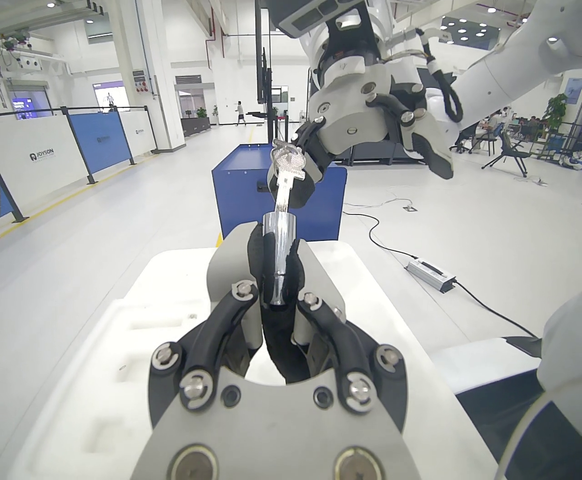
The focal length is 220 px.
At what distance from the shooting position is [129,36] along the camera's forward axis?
4.003 metres

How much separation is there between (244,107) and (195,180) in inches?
172.55

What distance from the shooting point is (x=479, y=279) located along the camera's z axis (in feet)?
4.592

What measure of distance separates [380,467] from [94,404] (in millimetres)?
393

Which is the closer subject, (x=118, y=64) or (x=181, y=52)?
(x=118, y=64)

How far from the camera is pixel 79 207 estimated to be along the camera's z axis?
262.5 centimetres

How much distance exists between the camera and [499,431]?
0.487m

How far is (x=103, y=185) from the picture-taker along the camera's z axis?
3.408 metres

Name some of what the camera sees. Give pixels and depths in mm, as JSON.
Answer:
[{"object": "lock", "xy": [278, 255], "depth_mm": 115}, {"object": "silver key", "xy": [286, 168], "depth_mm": 139}]

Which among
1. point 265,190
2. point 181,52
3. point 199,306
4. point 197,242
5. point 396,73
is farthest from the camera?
point 181,52

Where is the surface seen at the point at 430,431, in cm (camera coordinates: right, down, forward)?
(20.1, 24.6, 26.4)

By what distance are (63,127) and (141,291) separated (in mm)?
4087

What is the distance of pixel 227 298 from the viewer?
3.46 inches

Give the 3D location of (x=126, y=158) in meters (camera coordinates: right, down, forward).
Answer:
(-3.175, -1.793, 4.419)

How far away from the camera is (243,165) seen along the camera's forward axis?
747 millimetres

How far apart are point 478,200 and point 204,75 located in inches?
278.43

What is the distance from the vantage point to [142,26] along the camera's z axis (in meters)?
3.932

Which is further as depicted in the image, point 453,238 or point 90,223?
point 90,223
